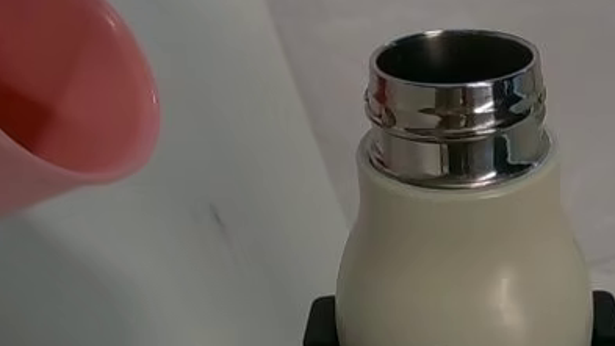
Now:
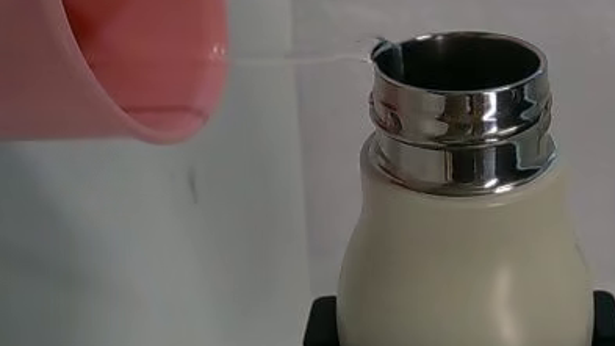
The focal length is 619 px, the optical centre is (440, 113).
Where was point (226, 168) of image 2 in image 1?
[243, 196]
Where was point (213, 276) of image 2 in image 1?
[255, 291]
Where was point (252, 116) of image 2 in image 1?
[259, 145]
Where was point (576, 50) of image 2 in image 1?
out of view
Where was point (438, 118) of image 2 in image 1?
moved
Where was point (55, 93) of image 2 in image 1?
out of view
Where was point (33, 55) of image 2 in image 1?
out of view
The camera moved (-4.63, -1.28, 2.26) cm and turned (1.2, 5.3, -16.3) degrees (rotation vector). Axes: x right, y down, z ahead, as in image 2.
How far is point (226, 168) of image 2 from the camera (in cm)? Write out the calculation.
Same point in image 1: (243, 196)
Lens distortion: small
Corrected for the turn = (243, 196) rotated by (-1.2, -5.3, 16.3) degrees = (160, 143)
Shift in x = 160 − 226 = -66 px
Pixels from centre = 160 − 440 = -280 px
Depth = (focal length × move right − pixels from centre × move ahead) ÷ shift = (619 × (-4.63) − (-280) × 2.26) ÷ (-66) = (-2865.97 − (-632.8)) ÷ (-66) = -2233.17 ÷ (-66) = 33.8 cm
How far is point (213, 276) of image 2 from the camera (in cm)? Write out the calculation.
Same point in image 1: (255, 291)
Lens distortion: small
Corrected for the turn = (255, 291) rotated by (-1.2, -5.3, 16.3) degrees = (143, 242)
Shift in x = 143 − 213 = -70 px
Pixels from centre = 143 − 440 = -297 px
Depth = (focal length × move right − pixels from centre × move ahead) ÷ shift = (619 × (-4.63) − (-297) × 2.26) ÷ (-70) = (-2865.97 − (-671.22)) ÷ (-70) = -2194.75 ÷ (-70) = 31.4 cm
